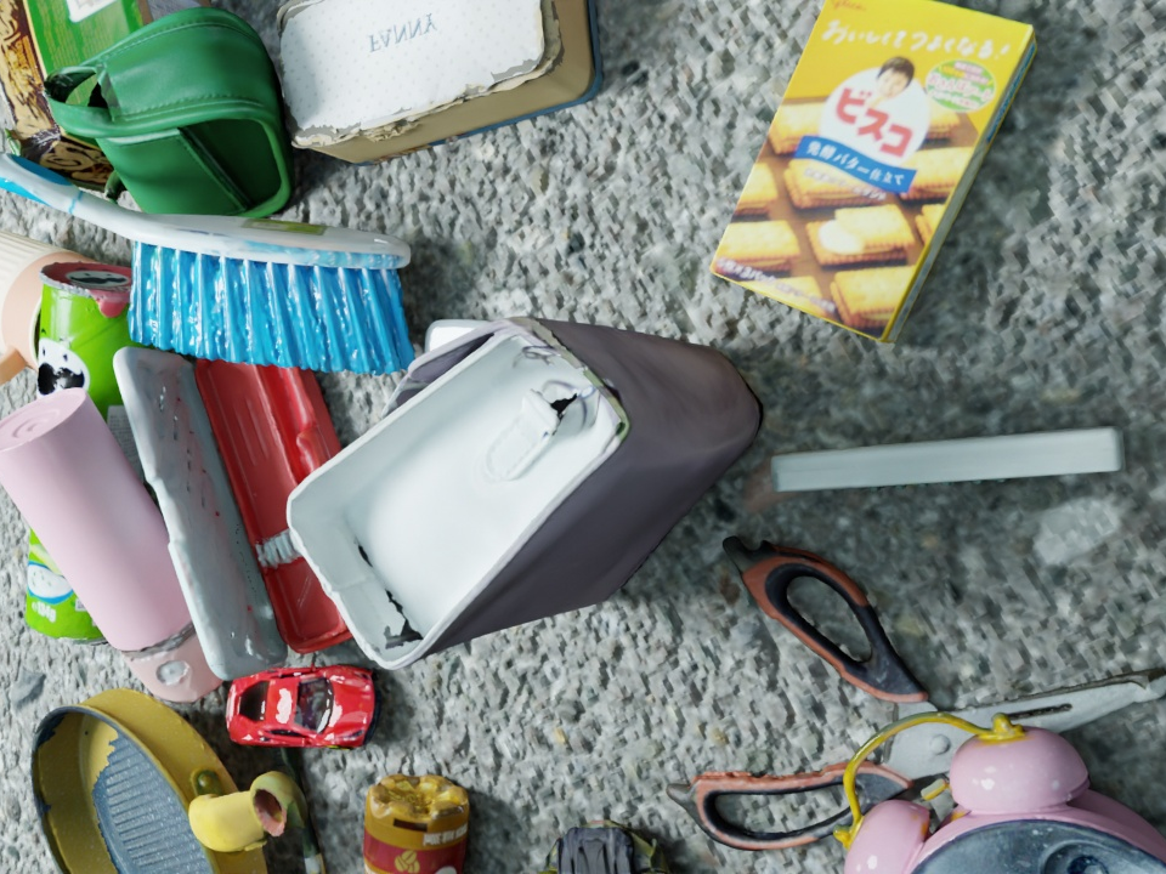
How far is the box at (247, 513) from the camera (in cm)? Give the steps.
Edge pixels: (142, 347), (251, 675)
Actual span parallel to the image plane ≈ 19.9 cm
Apparent span = √((251 − 142)² + (675 − 347)²) = 346 px
Focal length ≈ 1110 px
Distance from the camera = focal length × actual span ÷ apparent span = 1110 × 19.9 ÷ 346 = 63.8 cm
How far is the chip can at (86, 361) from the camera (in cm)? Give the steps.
Edge pixels: (86, 261), (72, 640)
Actual span parallel to the image plane ≈ 23.9 cm
Apparent span = √((86 − 72)² + (640 − 261)²) = 379 px
Distance from the camera = focal length × actual span ÷ apparent span = 1110 × 23.9 ÷ 379 = 70.0 cm
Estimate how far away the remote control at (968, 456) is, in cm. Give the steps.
Edge pixels: (771, 472), (1122, 449)
Actual span parallel to the image plane ≈ 14.8 cm
Apparent span = √((1122 − 771)² + (472 − 449)²) = 352 px
Distance from the camera = focal length × actual span ÷ apparent span = 1110 × 14.8 ÷ 352 = 46.7 cm
